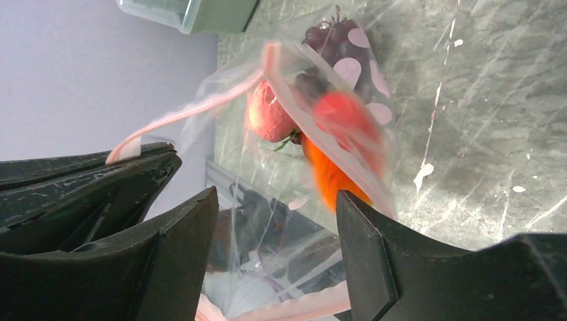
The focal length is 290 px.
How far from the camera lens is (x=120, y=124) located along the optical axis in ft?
1.940

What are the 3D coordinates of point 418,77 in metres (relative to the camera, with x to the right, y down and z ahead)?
(0.137, -0.086, 0.304)

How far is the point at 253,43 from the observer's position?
0.531 m

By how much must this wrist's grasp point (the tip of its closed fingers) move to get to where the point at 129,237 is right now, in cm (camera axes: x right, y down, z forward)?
(-4.0, 0.4, -6.7)

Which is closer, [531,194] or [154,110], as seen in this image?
[531,194]

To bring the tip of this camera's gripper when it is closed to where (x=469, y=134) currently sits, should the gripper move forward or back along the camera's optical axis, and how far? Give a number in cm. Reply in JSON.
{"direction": "forward", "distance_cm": 12.2}

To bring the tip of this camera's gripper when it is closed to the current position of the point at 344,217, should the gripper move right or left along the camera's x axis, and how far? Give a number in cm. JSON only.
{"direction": "right", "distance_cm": 3.0}

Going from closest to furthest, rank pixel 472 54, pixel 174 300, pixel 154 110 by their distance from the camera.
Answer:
1. pixel 174 300
2. pixel 472 54
3. pixel 154 110

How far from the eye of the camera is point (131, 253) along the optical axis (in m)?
0.069

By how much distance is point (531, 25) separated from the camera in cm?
23.0

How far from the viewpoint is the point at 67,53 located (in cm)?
51.0

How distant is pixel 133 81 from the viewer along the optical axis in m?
0.585

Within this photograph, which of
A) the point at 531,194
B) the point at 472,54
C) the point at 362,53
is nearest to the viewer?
the point at 531,194

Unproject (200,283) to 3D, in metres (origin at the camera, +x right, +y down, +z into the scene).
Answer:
(-0.037, 0.052, 0.122)

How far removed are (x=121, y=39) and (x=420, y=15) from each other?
1.745 ft

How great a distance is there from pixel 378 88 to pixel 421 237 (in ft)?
0.876

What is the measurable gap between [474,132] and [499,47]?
0.075 m

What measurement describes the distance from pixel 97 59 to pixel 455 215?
630mm

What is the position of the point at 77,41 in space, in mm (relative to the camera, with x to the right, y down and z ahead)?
(-378, -210, 514)

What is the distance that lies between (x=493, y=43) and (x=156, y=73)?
0.587 metres

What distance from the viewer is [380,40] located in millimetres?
335

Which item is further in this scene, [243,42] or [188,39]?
[188,39]

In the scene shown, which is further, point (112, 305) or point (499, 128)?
point (499, 128)

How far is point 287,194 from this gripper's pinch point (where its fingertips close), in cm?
33.9

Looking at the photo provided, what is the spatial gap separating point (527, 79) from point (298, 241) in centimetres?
34.4

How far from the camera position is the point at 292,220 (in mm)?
471

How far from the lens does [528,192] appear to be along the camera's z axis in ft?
0.786
